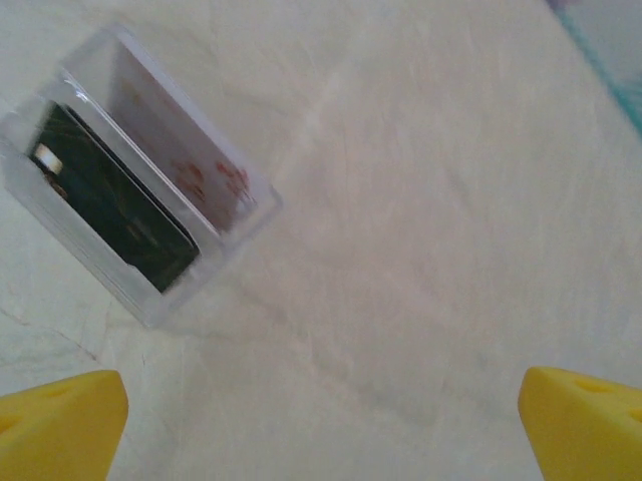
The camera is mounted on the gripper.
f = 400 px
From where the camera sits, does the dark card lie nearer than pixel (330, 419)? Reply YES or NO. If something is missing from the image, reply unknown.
YES
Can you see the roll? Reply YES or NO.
NO
